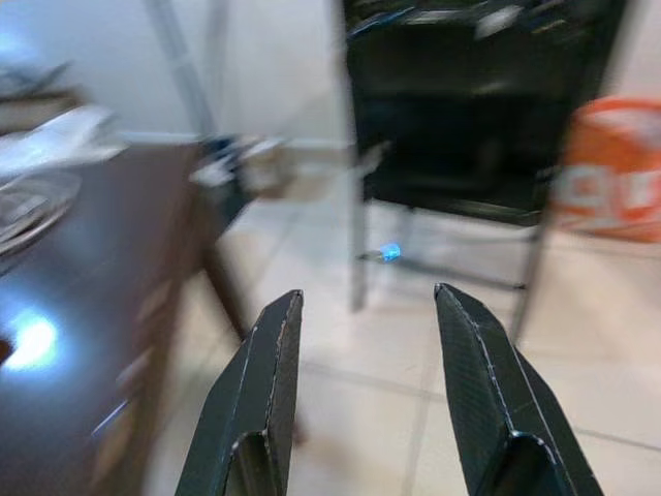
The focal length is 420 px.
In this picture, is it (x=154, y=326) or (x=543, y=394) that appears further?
(x=154, y=326)

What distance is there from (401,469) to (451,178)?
23.14 inches

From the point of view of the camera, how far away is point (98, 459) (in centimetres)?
22.6

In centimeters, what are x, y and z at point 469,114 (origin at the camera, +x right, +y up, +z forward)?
(26.3, 25.8, 81.6)

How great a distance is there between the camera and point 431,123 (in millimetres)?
855

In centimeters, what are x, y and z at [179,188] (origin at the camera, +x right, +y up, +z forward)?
(-15.7, 5.9, 42.6)

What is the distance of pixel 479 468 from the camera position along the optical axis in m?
0.075

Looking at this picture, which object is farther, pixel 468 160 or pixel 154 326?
pixel 468 160

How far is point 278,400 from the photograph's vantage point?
0.253 ft

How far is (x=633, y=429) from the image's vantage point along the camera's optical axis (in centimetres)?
83.2

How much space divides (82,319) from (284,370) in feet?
0.933

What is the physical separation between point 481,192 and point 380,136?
24.5cm

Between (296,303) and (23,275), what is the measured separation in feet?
1.177

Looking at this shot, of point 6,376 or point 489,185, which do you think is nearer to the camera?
point 6,376

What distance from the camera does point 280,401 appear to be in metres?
0.079

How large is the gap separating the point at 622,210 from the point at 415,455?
874mm

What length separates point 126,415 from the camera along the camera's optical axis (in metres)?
0.248

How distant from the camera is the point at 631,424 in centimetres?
83.8

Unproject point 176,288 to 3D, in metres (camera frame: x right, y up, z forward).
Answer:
(-0.134, -0.036, 0.357)

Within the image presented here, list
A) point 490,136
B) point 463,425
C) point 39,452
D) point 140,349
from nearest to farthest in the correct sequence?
point 463,425 → point 39,452 → point 140,349 → point 490,136

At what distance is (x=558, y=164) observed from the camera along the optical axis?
0.821 metres

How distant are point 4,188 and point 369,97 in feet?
2.064

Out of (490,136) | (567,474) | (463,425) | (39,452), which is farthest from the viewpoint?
(490,136)
